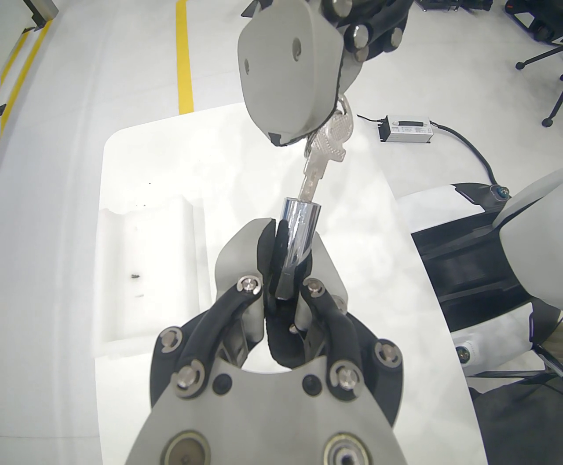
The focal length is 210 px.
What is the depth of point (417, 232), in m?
0.66
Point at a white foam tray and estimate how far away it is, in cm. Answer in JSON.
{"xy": [144, 272], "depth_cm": 37.3}
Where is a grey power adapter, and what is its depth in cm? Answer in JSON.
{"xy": [407, 128], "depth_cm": 113.5}
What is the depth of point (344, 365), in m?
0.06
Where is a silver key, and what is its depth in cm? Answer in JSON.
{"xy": [327, 145], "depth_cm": 10.0}
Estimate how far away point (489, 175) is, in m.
1.08
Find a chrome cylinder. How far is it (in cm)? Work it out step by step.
Location: (299, 234)
Edges: (279, 299), (303, 202)
Span in the image = √((303 − 279)² + (299 − 202)²) = 100 px
True span ≈ 5.1 cm
Distance from the camera = focal length × true span / span in the image = 210 × 5.1 / 100 = 10.7 cm
